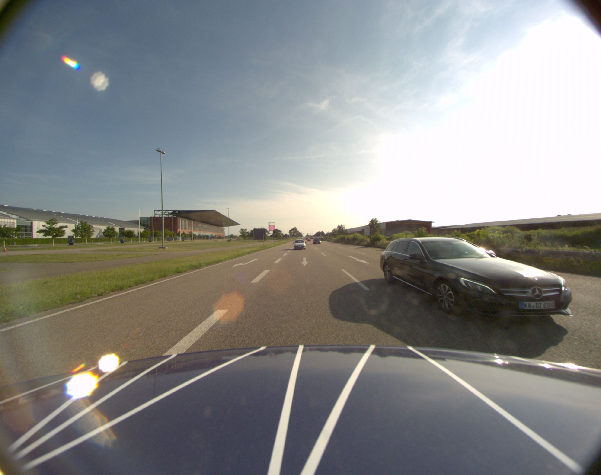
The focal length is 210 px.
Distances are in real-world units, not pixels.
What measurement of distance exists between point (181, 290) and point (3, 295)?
19.1ft

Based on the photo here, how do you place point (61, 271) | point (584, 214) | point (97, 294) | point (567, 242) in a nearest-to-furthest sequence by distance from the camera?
1. point (97, 294)
2. point (61, 271)
3. point (567, 242)
4. point (584, 214)

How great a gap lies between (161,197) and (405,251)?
4751cm

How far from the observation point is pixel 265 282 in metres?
8.22

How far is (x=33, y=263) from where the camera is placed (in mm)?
21203

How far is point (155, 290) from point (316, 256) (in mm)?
12924

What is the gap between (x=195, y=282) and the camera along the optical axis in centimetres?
865

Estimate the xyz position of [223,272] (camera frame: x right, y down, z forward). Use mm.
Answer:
(-4085, 1702, 11091)

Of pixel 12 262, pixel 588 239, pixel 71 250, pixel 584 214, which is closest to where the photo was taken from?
pixel 12 262

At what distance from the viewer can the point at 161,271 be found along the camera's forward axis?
11.7m

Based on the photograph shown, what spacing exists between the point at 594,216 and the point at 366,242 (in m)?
62.0

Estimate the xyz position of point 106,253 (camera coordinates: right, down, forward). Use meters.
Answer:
(-30.94, 2.11, 33.44)

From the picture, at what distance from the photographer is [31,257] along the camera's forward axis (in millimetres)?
25955

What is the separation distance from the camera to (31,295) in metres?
7.28

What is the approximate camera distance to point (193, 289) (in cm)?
733

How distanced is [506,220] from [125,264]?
10869cm

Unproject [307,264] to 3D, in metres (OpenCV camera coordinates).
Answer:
(0.36, 1.54, 13.14)

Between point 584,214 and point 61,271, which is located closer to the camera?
point 61,271

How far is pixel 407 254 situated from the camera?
303 inches

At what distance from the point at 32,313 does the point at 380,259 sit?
944 centimetres

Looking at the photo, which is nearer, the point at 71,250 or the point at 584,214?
the point at 71,250

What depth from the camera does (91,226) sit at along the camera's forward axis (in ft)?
194

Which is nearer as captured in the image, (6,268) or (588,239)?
(6,268)
